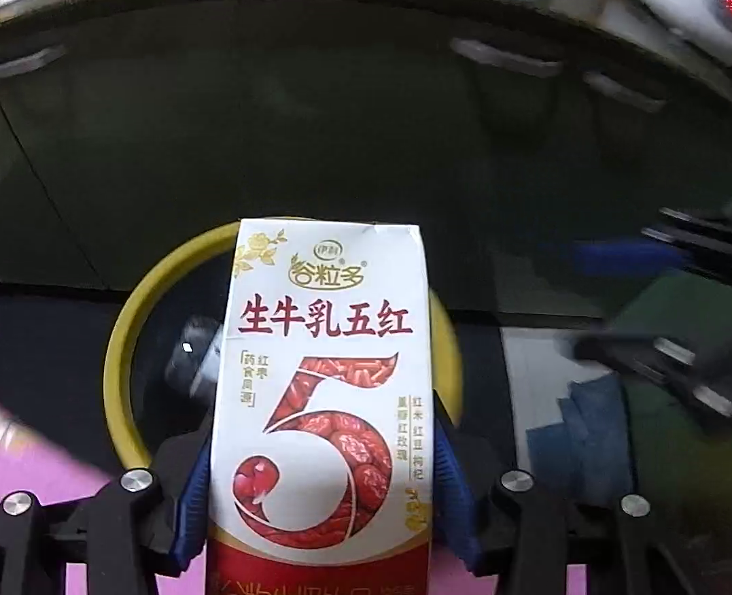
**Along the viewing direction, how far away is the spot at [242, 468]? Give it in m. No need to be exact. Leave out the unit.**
0.08

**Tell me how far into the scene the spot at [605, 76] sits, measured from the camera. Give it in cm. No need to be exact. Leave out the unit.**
42

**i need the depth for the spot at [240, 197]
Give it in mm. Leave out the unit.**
645

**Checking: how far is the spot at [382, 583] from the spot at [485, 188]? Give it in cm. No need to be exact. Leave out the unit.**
63

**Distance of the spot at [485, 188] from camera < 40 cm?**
Nope

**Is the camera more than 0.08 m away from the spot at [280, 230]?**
Yep

